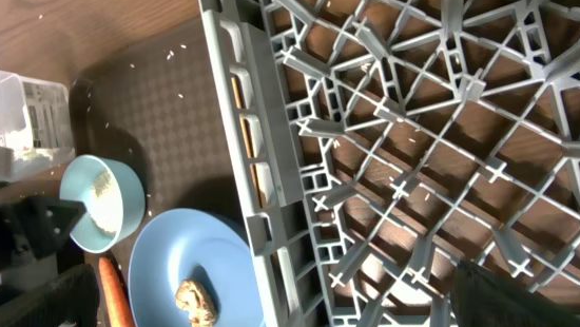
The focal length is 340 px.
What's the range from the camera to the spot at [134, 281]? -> Roughly 38.0 cm
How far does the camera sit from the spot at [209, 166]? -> Roughly 38.2 cm
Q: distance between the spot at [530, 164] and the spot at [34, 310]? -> Roughly 29.7 cm
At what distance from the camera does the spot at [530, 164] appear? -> Roughly 25.4 cm
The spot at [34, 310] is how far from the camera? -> Roughly 6.0 cm
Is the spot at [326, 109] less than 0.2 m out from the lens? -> No
